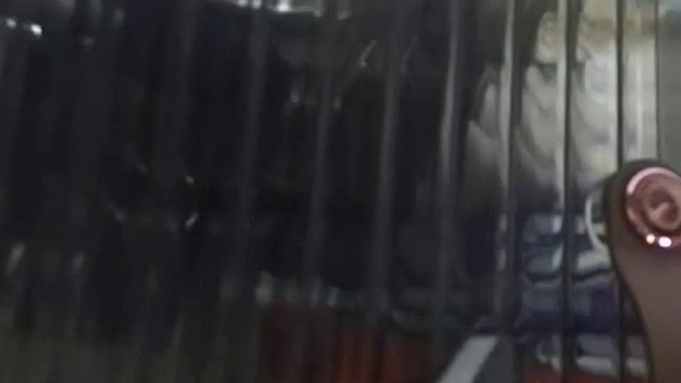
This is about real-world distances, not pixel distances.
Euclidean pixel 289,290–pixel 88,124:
4.4 cm
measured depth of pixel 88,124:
17.6 cm
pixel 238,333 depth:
17.2 cm
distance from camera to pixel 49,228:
17.0 cm
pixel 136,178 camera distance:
17.5 cm
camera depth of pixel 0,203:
16.9 cm
